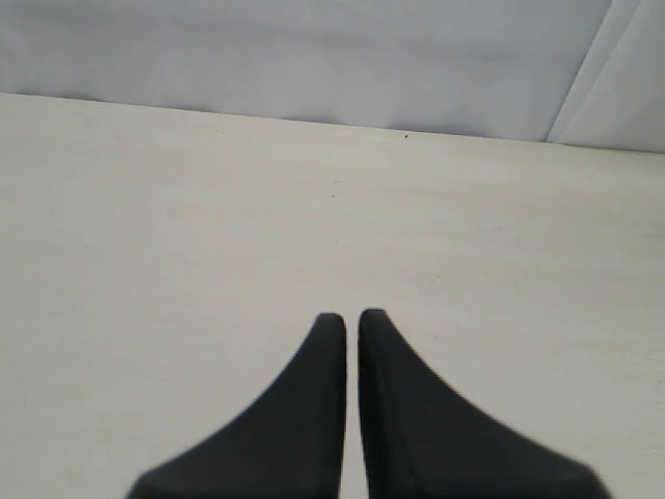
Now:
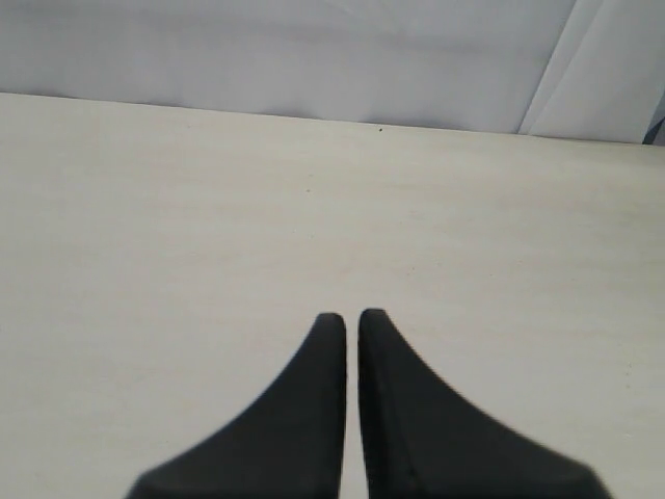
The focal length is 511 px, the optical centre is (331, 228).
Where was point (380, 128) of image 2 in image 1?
[406, 134]
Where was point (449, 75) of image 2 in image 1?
[476, 82]
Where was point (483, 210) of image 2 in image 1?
[510, 219]
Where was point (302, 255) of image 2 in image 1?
[327, 260]
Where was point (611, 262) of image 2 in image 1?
[642, 274]
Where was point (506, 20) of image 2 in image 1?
[536, 27]
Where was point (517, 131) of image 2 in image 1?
[545, 139]
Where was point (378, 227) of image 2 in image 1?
[403, 233]
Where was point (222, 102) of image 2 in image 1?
[249, 107]
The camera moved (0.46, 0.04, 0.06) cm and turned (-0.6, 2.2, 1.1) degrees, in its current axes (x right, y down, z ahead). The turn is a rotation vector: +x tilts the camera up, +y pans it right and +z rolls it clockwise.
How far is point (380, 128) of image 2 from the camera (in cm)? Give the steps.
In image 1: (406, 134)
Lens distortion: small
Corrected for the turn = (406, 134) rotated by (0.6, -2.2, -1.1) degrees = (384, 128)
Disparity in x = 384 − 380 = 4 px, too small to triangulate
Estimated depth ≈ 68.3 cm
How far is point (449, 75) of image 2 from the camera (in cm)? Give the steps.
In image 1: (476, 82)
Lens distortion: small
Corrected for the turn = (476, 82) rotated by (0.6, -2.2, -1.1) degrees = (453, 75)
Disparity in x = 453 − 449 = 4 px, too small to triangulate
Estimated depth ≈ 65.3 cm
